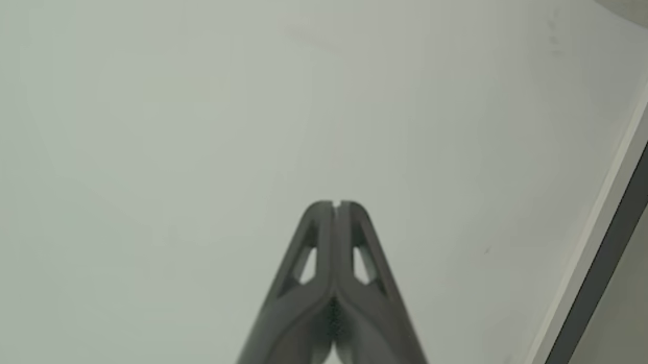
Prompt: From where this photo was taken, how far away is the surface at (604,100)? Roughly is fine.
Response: about 59 cm

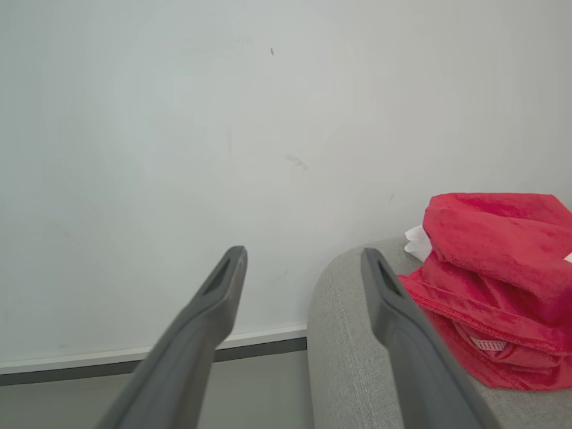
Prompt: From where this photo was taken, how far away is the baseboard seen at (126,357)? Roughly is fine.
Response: about 63 cm

